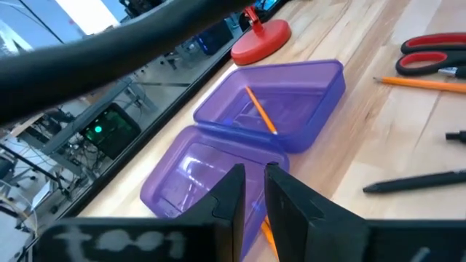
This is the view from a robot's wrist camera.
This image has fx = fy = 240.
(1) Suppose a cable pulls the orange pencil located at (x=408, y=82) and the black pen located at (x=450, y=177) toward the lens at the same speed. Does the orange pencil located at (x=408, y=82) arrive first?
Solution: no
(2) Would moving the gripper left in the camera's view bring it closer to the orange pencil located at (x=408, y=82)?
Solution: no
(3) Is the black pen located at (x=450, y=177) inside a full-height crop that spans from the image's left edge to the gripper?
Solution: no
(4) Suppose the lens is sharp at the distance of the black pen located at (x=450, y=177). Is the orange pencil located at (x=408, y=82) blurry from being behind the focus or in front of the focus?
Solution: behind the focus
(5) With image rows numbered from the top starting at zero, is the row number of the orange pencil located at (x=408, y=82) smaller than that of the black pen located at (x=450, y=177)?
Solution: yes
